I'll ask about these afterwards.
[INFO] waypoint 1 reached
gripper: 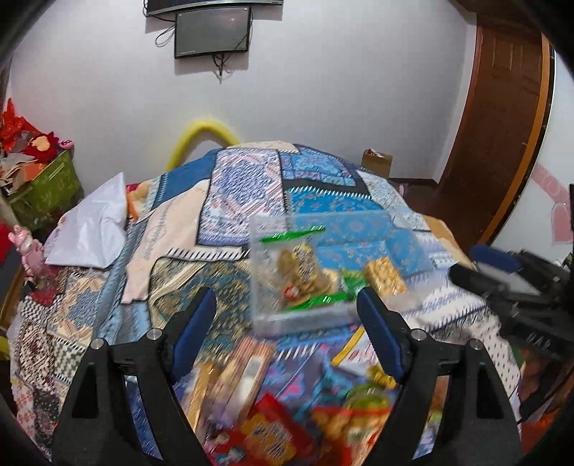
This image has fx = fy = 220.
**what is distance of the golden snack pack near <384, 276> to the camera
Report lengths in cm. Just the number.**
29.6

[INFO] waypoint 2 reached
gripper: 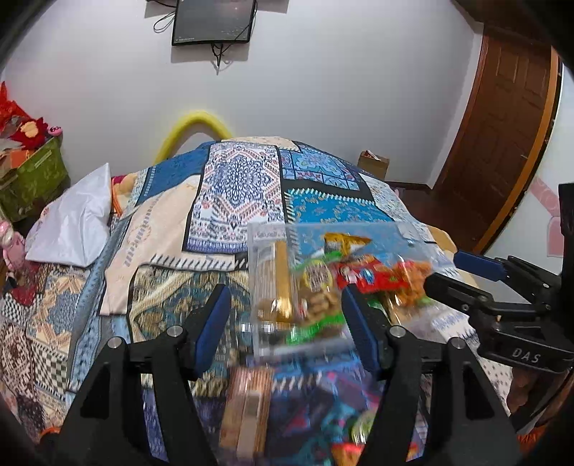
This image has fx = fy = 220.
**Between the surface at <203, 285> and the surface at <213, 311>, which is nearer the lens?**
surface at <213, 311>

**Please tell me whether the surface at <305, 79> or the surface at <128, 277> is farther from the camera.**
surface at <305, 79>

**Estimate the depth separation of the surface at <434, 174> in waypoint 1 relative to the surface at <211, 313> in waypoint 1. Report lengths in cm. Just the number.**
179.1

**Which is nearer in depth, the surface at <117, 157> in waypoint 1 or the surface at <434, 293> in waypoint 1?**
surface at <434, 293> in waypoint 1

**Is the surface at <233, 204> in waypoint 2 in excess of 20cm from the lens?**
yes

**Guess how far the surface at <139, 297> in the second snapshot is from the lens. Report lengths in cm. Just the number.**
24.8

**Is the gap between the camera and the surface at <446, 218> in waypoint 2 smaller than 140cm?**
no

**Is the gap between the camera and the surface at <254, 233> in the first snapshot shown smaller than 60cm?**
yes

